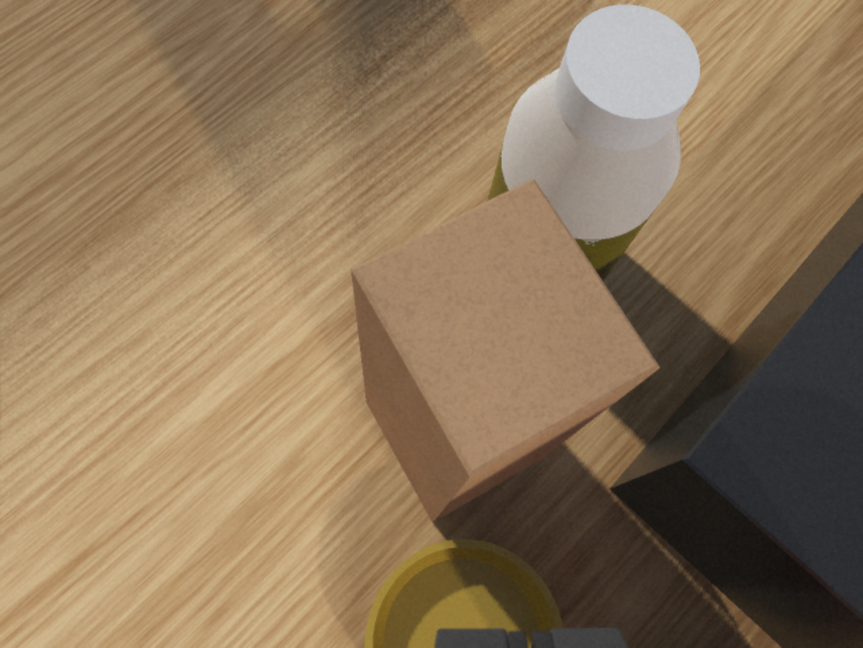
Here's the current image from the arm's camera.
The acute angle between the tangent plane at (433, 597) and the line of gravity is 90°.
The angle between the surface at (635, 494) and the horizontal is 90°.
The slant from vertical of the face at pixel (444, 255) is 90°.
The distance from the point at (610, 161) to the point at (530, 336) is 6 centimetres.
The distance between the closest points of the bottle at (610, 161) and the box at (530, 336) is 2 centimetres.
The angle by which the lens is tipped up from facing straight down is 18°.
